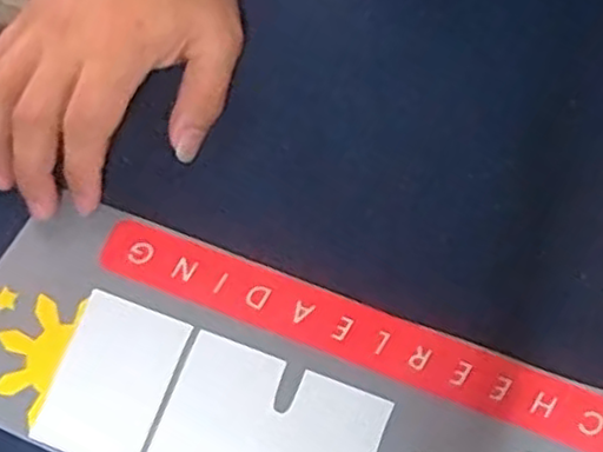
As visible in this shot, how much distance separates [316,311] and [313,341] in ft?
0.048

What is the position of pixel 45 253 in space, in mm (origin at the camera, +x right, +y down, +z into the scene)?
(-125, 15, 379)

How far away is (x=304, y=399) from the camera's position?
350 millimetres

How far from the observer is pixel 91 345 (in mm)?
363

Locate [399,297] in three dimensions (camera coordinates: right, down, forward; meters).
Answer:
(0.051, 0.038, 0.395)

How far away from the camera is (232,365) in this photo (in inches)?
14.06

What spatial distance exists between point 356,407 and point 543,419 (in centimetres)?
8.7

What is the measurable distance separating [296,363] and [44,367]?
0.119 meters

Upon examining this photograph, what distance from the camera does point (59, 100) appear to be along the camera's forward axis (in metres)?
0.363

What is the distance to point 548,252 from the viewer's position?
15.31 inches

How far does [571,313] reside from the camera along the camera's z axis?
37.5 centimetres

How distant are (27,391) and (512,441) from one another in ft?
0.747

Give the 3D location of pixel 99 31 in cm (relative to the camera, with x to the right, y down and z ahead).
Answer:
(-9.1, -8.7, 36.1)

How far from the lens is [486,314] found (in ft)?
1.266

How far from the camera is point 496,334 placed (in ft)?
1.250

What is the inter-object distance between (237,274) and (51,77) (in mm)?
124

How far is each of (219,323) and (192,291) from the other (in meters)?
0.021

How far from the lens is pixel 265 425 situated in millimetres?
347
